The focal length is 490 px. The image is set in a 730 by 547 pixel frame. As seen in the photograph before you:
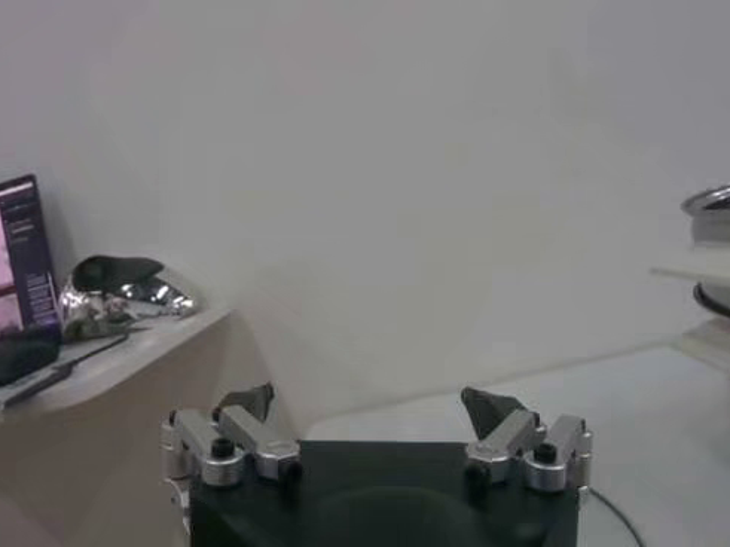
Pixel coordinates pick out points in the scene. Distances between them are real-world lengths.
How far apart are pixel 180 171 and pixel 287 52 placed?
0.748 feet

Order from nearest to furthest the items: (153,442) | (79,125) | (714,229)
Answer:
1. (714,229)
2. (79,125)
3. (153,442)

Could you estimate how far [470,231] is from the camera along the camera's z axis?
26.82 inches

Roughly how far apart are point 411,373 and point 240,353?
26.0 centimetres

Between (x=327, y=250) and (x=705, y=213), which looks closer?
(x=705, y=213)

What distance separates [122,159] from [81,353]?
0.312m

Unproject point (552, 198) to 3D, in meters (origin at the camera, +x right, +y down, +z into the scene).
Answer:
(0.251, -0.101, 0.664)

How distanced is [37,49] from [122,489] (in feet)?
2.308

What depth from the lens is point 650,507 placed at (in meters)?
0.390

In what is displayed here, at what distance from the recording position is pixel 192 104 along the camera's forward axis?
0.692 m

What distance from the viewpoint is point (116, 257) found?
0.674 metres

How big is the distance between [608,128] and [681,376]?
0.321 metres

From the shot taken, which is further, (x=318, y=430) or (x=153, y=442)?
(x=153, y=442)

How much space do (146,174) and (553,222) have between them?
58.5 cm

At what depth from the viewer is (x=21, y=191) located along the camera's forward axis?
705mm

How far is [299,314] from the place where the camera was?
28.47 inches

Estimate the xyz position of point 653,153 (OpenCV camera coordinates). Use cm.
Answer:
(37.5, -15.6, 64.3)

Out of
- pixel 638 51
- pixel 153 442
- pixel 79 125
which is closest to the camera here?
pixel 638 51

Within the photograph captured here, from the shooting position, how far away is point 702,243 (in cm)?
34.7

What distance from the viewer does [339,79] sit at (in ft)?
2.195

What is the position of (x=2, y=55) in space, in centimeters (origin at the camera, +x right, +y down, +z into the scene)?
(-54.1, -32.4, 70.8)

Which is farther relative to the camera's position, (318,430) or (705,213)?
(318,430)

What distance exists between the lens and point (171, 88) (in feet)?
2.269
